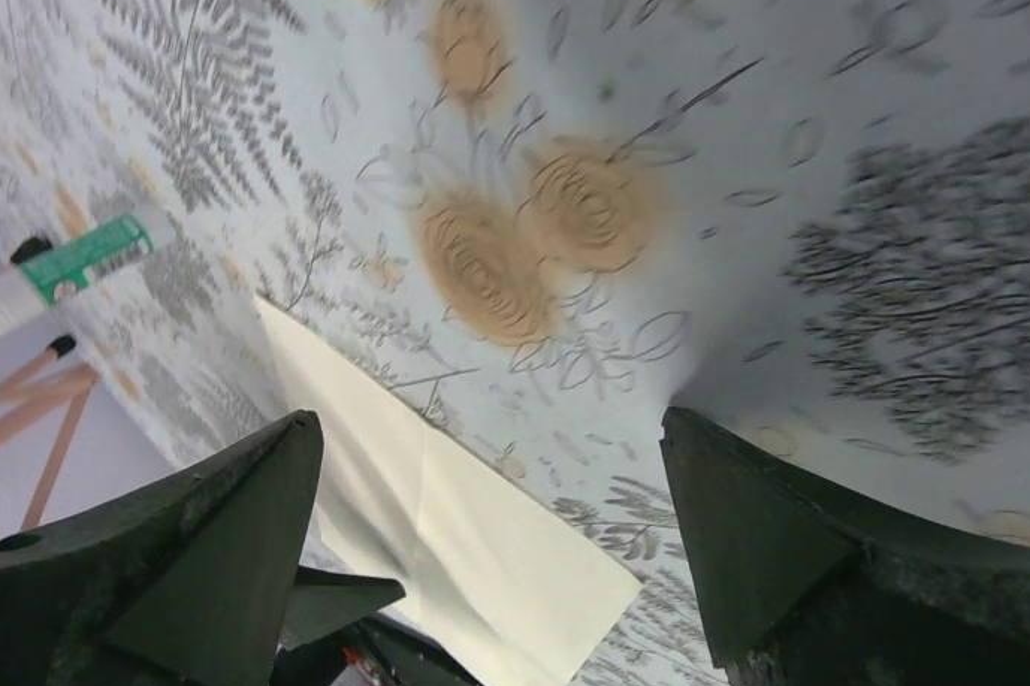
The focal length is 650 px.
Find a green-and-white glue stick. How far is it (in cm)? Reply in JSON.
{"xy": [33, 286], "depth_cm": 25.1}
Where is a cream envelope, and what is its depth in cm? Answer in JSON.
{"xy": [517, 592], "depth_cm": 28.0}
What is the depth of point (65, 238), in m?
0.44
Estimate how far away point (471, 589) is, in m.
0.32
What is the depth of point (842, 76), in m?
0.09
